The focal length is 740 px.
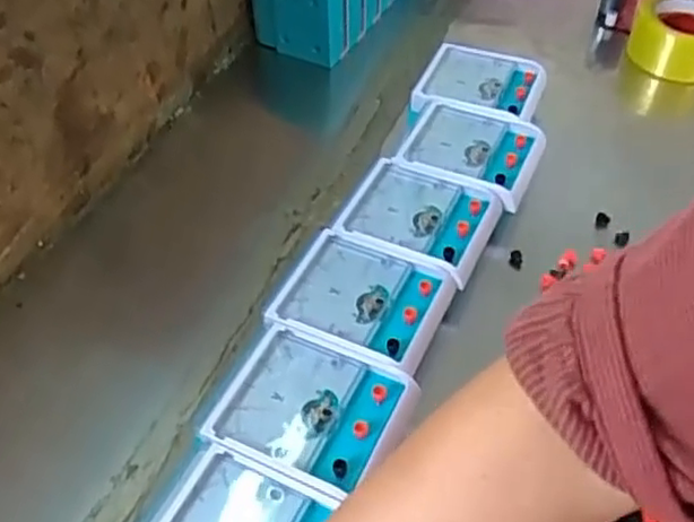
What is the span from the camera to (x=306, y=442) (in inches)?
19.16

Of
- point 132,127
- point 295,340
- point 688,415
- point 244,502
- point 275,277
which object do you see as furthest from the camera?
point 132,127

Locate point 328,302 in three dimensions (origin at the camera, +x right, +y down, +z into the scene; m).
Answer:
(-0.014, 0.032, 0.567)

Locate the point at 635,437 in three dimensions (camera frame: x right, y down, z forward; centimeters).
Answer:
(10.5, 6.4, 27.2)

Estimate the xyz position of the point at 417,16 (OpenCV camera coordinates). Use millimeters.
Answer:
(87, -303, 907)

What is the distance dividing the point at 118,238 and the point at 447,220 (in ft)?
1.052

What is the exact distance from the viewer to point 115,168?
0.702 metres

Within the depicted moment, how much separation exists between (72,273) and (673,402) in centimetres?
54.8

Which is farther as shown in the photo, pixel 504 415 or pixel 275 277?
pixel 275 277

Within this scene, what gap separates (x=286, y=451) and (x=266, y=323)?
0.347 feet

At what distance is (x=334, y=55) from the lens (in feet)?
2.768

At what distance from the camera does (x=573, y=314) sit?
292 mm

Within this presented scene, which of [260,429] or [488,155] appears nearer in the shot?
[260,429]

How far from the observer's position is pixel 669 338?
259mm

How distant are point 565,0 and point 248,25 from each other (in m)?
0.437

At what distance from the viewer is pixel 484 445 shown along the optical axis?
30.1cm

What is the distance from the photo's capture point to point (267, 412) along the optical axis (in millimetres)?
504

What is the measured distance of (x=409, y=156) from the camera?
66.8cm

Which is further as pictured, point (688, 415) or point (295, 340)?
point (295, 340)

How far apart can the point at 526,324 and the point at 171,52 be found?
21.74 inches

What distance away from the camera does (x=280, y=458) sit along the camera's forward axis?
0.477 meters

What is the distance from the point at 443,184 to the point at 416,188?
0.024 meters

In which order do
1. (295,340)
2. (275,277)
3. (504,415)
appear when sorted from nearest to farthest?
(504,415), (295,340), (275,277)
